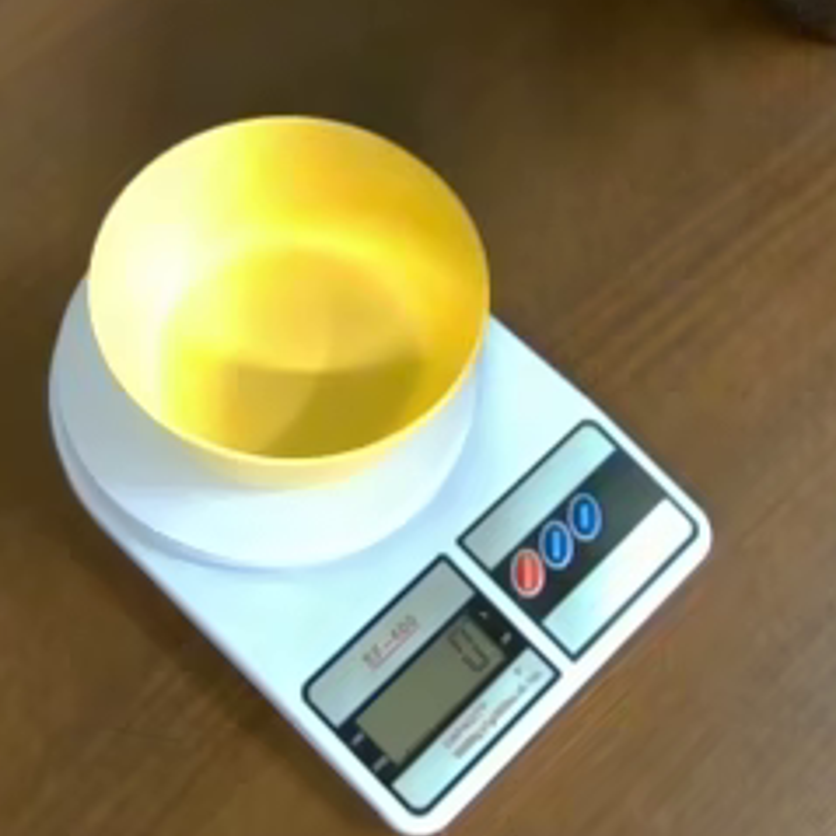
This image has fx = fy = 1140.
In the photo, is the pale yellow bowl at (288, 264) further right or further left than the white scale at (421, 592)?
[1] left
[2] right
[1] left
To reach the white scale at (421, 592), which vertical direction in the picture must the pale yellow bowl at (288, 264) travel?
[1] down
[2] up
[1] down
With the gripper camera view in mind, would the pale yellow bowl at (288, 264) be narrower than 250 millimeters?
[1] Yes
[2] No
[1] Yes
